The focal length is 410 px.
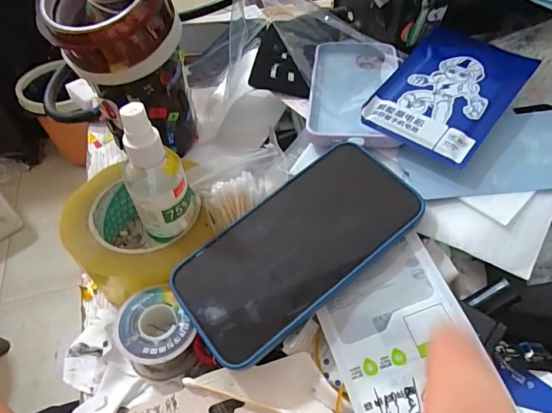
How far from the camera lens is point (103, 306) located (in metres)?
0.31

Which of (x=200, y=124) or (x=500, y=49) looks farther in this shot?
(x=200, y=124)

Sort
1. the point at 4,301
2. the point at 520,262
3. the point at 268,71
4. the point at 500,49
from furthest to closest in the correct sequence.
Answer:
the point at 4,301, the point at 268,71, the point at 500,49, the point at 520,262

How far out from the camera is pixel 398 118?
0.981ft

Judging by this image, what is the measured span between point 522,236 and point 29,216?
1504 millimetres

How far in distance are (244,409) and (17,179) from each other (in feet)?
5.01

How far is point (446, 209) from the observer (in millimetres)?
276

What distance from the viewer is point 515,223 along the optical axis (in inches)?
10.29

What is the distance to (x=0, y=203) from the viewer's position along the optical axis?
119.3 centimetres

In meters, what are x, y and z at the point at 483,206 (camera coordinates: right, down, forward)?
(0.136, 0.000, 0.270)

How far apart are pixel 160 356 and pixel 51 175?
144.5 cm

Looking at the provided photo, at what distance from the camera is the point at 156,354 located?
253 mm

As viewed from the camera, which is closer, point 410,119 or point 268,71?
point 410,119

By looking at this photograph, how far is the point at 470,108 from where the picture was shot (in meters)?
0.30

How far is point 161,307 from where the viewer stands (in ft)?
0.90

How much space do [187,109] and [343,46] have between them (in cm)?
16.4

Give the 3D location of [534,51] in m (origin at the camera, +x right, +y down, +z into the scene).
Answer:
(0.208, -0.125, 0.330)

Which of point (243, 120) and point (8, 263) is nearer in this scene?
point (243, 120)

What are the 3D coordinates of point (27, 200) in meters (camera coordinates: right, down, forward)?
(-0.878, -0.022, 1.454)

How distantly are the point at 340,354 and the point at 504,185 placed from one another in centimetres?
15.7

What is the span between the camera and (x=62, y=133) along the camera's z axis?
1319mm

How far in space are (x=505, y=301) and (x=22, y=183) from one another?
5.287 ft

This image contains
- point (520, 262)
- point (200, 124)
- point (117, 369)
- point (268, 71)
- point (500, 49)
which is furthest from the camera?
point (200, 124)
